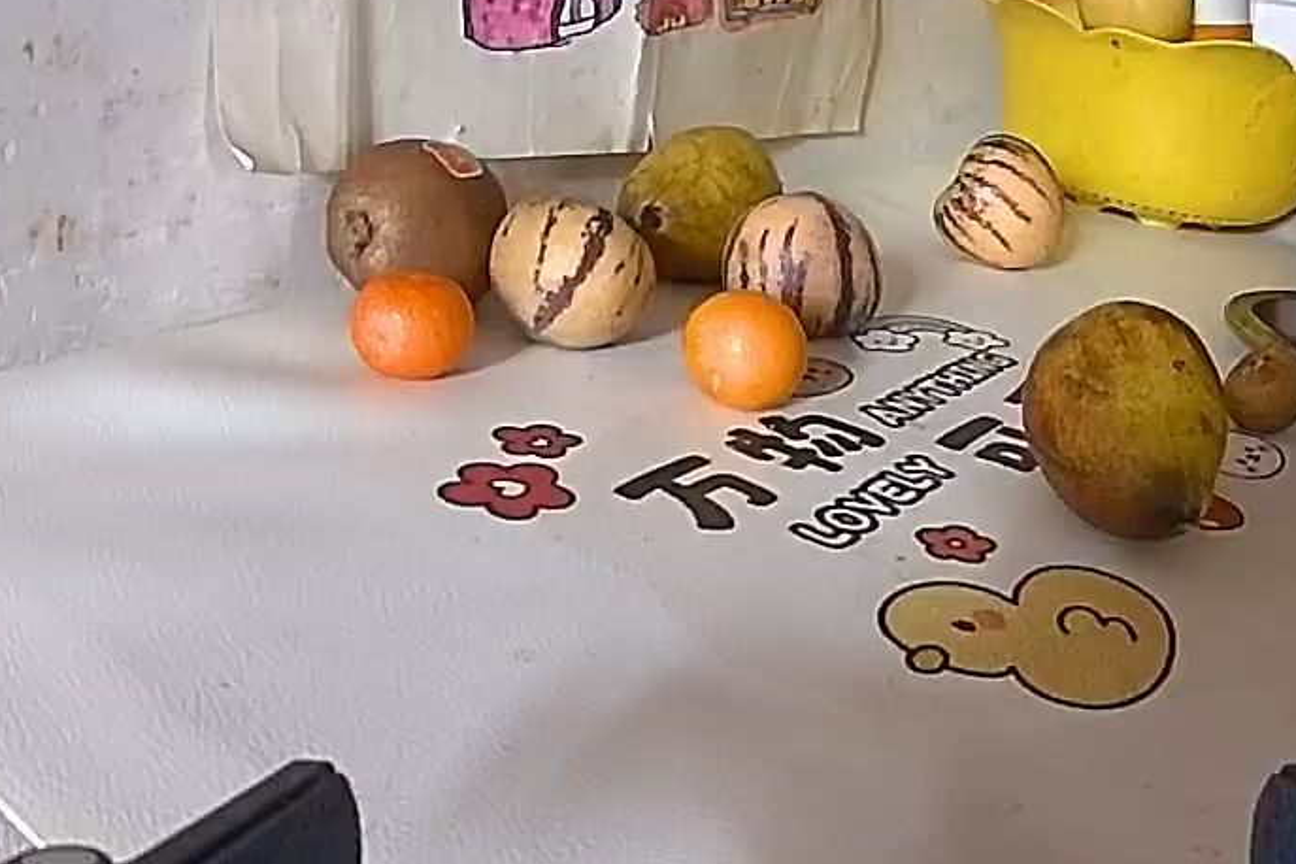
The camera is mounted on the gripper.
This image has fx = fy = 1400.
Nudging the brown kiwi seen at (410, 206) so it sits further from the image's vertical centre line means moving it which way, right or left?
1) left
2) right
1)

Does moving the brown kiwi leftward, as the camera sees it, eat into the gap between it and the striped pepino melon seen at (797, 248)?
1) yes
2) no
2)

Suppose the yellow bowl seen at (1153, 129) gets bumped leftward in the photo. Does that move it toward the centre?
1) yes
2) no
1)

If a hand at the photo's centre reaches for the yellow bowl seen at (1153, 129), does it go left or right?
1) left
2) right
2)

